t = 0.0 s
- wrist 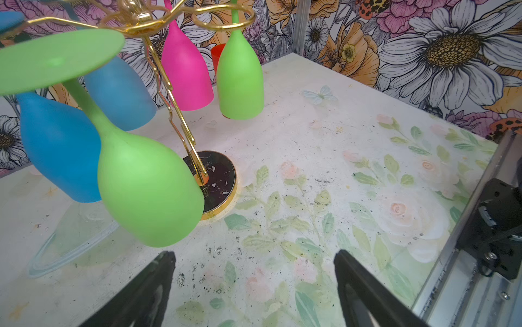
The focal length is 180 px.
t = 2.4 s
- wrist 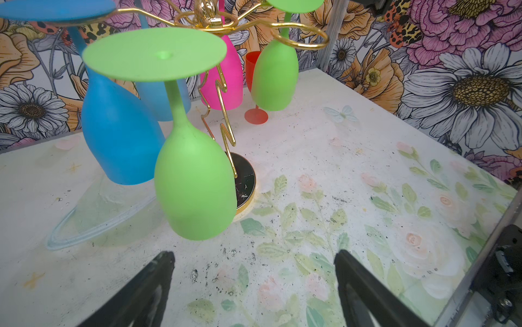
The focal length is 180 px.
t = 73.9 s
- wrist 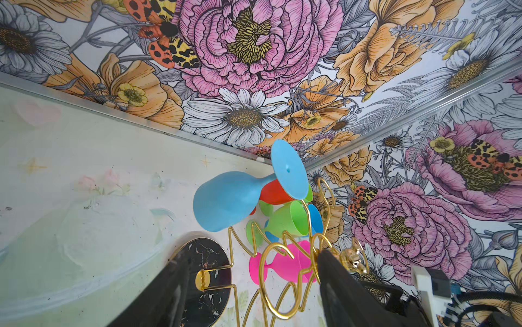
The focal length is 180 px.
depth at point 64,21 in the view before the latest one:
13.4 cm
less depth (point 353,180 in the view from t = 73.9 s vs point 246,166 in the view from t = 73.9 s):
Point 246,166 in the view from t = 73.9 s
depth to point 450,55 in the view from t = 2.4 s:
53.0 cm
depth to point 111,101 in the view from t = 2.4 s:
18.8 cm
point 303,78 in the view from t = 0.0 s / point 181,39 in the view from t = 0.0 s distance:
49.4 cm
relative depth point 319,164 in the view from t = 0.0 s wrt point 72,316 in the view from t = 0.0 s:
16.0 cm
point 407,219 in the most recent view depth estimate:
71.2 cm
